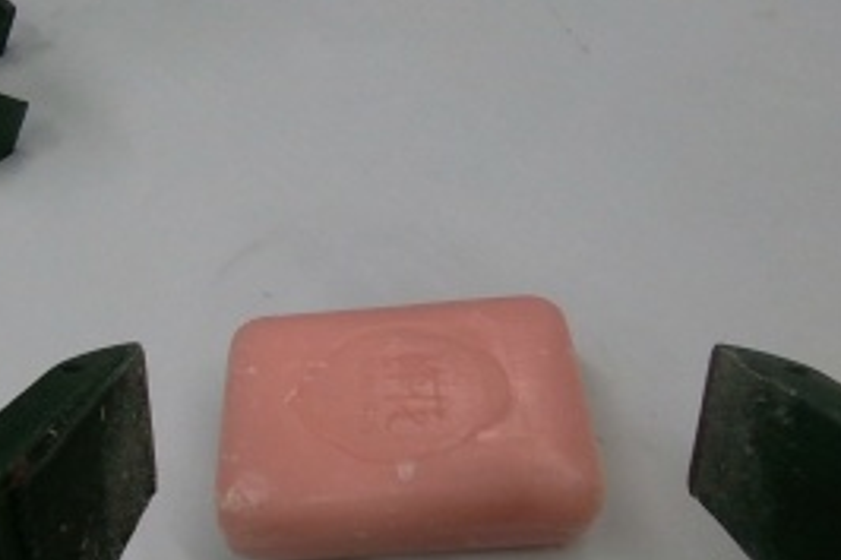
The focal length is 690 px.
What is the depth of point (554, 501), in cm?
13.2
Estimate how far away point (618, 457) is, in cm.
16.0
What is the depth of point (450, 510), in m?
0.132
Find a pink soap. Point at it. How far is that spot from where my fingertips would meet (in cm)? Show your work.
Where the fingertips would meet: at (420, 397), depth: about 11.2 cm
Pink soap: at (409, 438), depth: about 13.7 cm
Ahead = object depth - fingertip depth = 13.7 - 11.2 = 2.5 cm
Right of the fingertips: about 0.0 cm
Down from the fingertips: about 1.0 cm
Total distance = sqrt(ahead^2 + right^2 + down^2) = sqrt(2.5^2 + 0.0^2 + 1.0^2) = 2.7 cm
